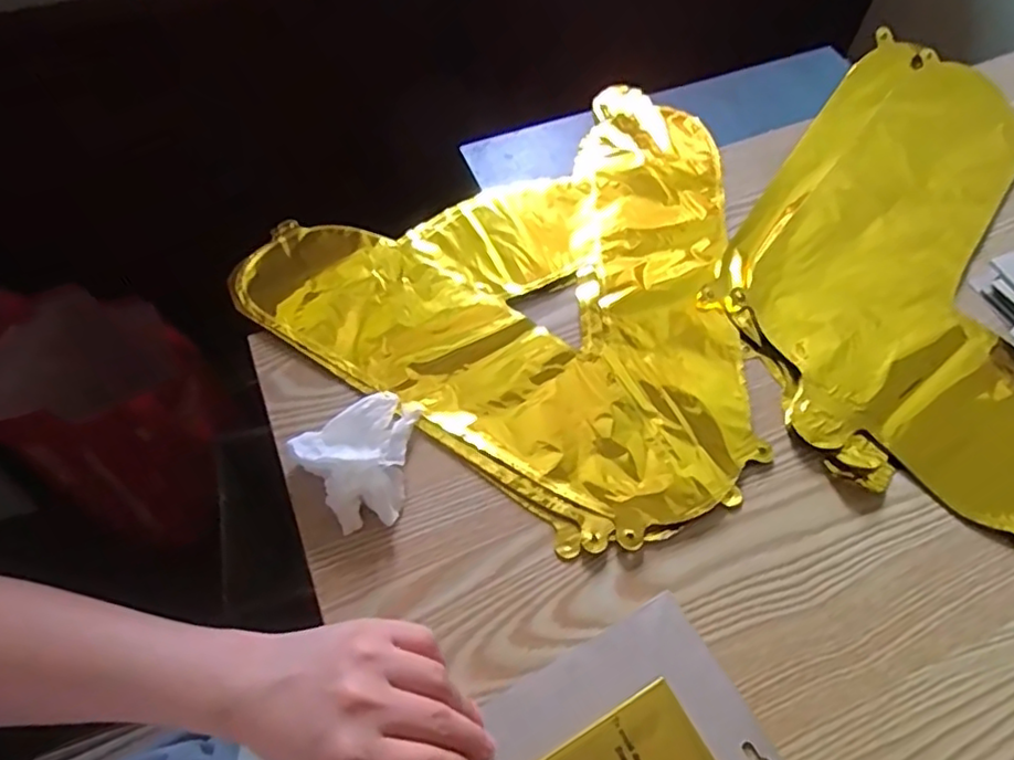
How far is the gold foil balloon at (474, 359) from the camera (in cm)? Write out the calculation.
Edges: (249, 319), (706, 128)
True size ≈ 37.2 cm
Size in pixels = sqrt((706 - 249)^2 + (319 - 128)^2) = 495 px
Focal length ≈ 670 px
Distance = focal length * true size / size in pixels = 670 * 37.2 / 495 = 50.4 cm
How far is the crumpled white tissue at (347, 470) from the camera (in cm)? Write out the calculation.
Edges: (351, 404), (350, 533)
True size ≈ 7.8 cm
Size in pixels = sqrt((351 - 350)^2 + (533 - 404)^2) = 129 px
Distance = focal length * true size / size in pixels = 670 * 7.8 / 129 = 40.5 cm
